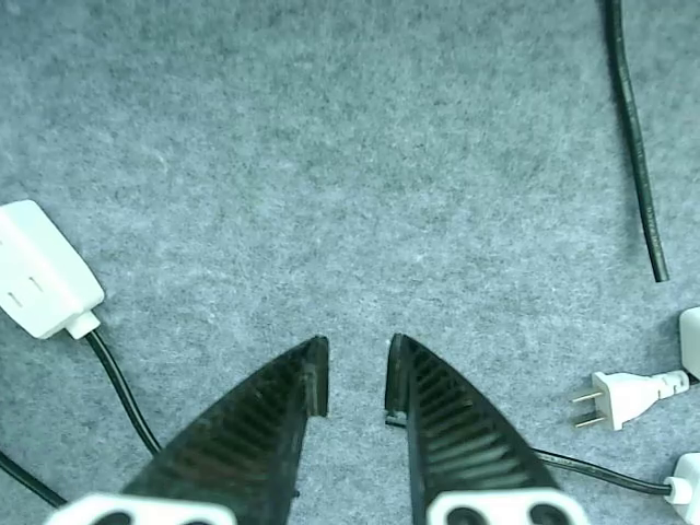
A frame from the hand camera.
Query: How far is the loose white plug at (622, 396) from where the picture was taken?
Result: 209 millimeters
Query: how far is it the loose white plug at (622, 396) to the surface at (438, 261)
Result: 97 millimeters
Query: Is the surface at (438, 261) more distant from the camera than 330 millimeters? True or false?
Result: false
